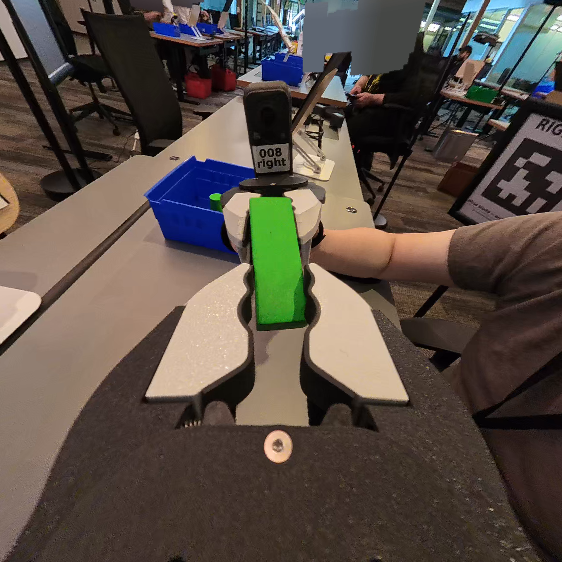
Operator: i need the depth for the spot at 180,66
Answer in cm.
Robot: 353.0 centimetres
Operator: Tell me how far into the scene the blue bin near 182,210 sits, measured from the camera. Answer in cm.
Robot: 43.1 centimetres
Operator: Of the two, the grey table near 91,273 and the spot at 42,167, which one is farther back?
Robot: The spot at 42,167
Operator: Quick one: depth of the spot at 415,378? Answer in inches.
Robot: 2.7 inches
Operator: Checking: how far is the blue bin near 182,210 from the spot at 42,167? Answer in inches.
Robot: 93.4 inches
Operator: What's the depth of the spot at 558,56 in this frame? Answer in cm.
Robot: 372.4 centimetres
